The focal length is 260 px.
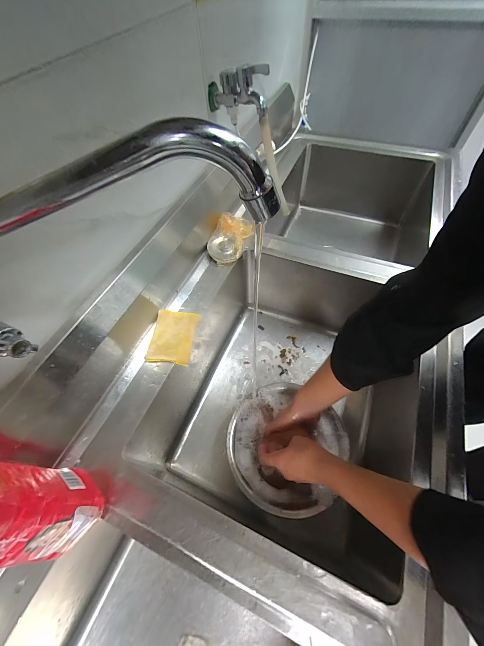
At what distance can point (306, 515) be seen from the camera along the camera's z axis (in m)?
0.48

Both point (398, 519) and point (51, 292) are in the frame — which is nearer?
point (398, 519)

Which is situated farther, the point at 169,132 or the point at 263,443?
the point at 263,443

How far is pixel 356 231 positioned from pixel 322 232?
12.6 centimetres

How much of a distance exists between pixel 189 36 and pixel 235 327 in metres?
0.62

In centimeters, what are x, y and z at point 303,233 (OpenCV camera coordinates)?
(24.3, -35.1, 102.1)

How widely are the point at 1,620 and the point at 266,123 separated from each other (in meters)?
0.88

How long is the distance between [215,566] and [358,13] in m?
1.42

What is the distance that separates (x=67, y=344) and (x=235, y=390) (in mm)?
438

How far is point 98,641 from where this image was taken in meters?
0.46

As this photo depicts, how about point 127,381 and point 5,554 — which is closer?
point 5,554

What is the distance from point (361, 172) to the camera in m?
1.14

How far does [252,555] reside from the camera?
32.9cm

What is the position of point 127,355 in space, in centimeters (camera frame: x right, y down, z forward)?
(-20.9, 6.0, 47.5)

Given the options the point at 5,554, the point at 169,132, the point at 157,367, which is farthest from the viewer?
the point at 157,367

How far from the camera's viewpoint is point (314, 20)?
2.787 feet

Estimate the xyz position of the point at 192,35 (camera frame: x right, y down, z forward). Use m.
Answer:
(-0.086, -0.498, 0.450)

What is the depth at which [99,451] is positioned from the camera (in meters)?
0.41

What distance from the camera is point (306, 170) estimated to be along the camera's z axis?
96.5 centimetres

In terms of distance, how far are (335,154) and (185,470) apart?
117.7 centimetres

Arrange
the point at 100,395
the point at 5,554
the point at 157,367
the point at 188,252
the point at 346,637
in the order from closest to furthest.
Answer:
1. the point at 5,554
2. the point at 346,637
3. the point at 100,395
4. the point at 157,367
5. the point at 188,252

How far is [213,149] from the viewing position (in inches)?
5.34

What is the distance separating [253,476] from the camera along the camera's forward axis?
52.2 cm
